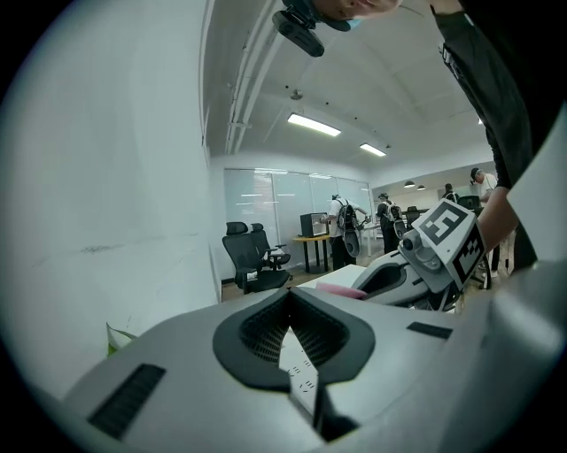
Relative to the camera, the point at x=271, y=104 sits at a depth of 82.8 inches.
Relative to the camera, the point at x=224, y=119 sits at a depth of 85.1 inches.
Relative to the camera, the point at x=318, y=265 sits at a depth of 120.5 inches.
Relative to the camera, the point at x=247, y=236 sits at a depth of 73.8 inches.
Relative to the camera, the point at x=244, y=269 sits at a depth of 51.8 inches.
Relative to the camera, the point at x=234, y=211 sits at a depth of 104.6 inches.
